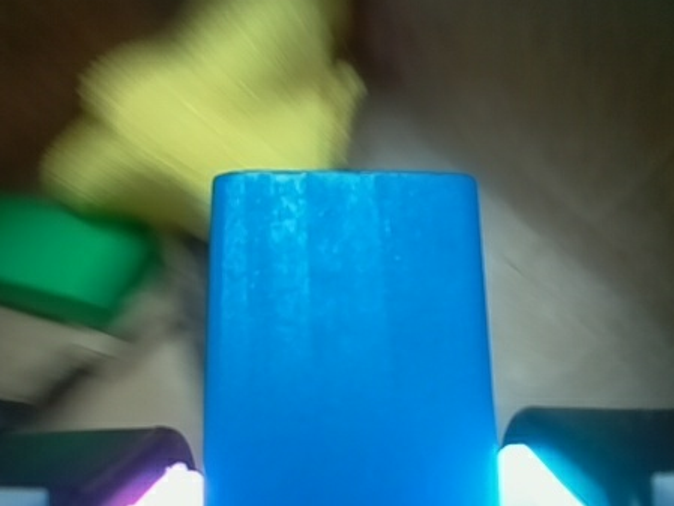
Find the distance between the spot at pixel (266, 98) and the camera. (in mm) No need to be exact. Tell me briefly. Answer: I'd say 115mm.
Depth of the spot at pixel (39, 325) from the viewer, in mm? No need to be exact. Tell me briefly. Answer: The depth is 136mm.
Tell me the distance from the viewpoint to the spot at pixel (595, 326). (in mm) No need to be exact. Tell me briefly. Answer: Depth: 132mm.
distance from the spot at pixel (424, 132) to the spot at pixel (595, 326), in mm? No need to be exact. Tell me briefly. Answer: approx 75mm
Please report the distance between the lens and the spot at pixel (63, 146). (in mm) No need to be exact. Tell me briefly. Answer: The depth is 172mm.
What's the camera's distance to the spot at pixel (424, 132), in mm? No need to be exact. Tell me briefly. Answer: 156mm, roughly.
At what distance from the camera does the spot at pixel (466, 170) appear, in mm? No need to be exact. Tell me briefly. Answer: I'd estimate 151mm.
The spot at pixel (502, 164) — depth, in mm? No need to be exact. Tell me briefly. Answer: Roughly 144mm from the viewpoint.
